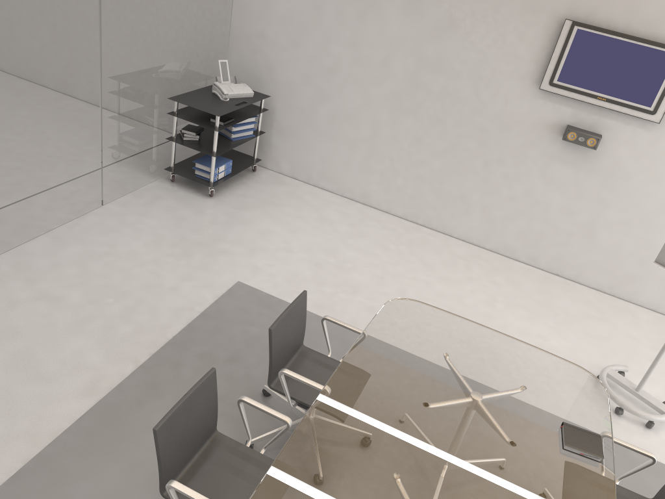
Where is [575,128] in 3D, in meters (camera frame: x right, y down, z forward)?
(2.13, -1.06, 5.05)

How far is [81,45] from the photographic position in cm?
427

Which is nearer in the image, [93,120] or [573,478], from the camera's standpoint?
[573,478]

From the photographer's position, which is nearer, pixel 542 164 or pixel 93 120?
pixel 93 120

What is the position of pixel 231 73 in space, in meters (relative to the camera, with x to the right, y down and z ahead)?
(-1.09, -1.90, 6.23)

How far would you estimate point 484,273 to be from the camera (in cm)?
547

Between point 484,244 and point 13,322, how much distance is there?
4250 millimetres

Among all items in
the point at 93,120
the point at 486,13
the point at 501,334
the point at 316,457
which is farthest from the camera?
the point at 486,13

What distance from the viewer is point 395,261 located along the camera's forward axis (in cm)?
533

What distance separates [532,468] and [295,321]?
1.39 m

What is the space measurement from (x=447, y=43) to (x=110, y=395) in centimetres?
405

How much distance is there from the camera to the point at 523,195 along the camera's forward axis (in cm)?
553

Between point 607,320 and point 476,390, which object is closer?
point 476,390

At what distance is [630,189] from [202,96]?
13.3 ft

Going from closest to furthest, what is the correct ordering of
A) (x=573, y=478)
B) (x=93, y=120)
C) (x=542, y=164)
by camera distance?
(x=573, y=478) → (x=93, y=120) → (x=542, y=164)

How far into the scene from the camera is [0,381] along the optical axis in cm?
330

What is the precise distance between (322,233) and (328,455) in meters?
3.26

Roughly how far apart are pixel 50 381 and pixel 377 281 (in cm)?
265

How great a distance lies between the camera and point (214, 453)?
2.66 metres

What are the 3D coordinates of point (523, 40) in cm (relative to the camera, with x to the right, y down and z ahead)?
(165, -181, 498)

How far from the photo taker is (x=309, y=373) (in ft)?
10.6

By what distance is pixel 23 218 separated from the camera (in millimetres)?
4355

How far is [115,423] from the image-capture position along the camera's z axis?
320cm
